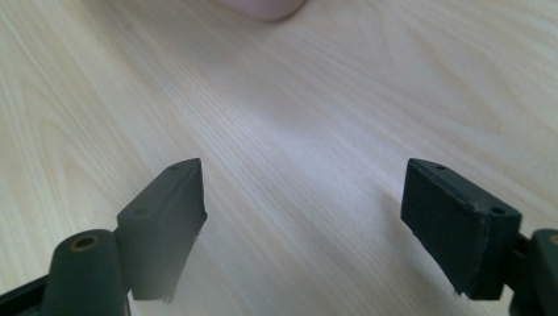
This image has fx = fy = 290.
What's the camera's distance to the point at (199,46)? It's about 172 mm away.
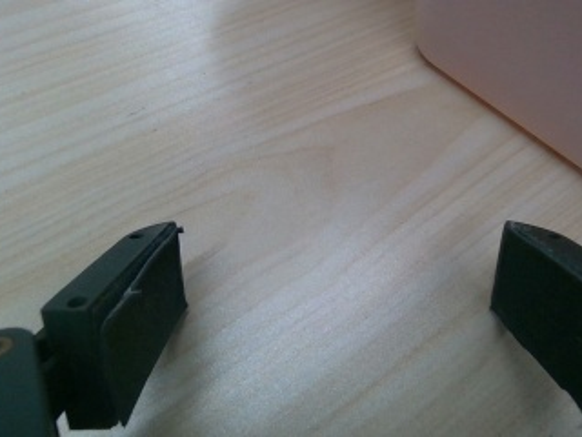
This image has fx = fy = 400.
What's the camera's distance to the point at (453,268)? It's about 107 mm away.
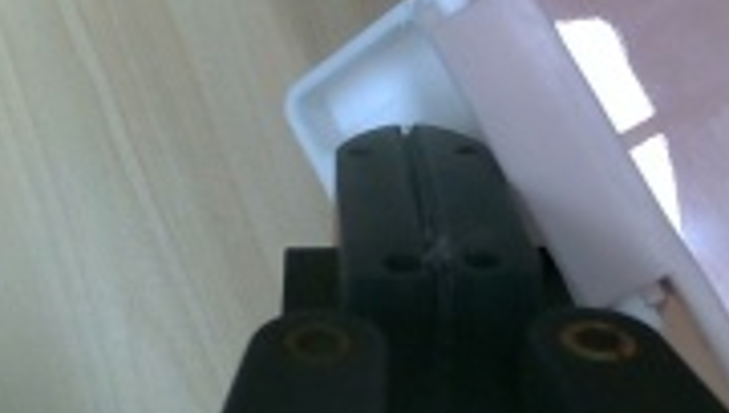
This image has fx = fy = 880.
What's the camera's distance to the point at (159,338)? It's about 225 mm away.
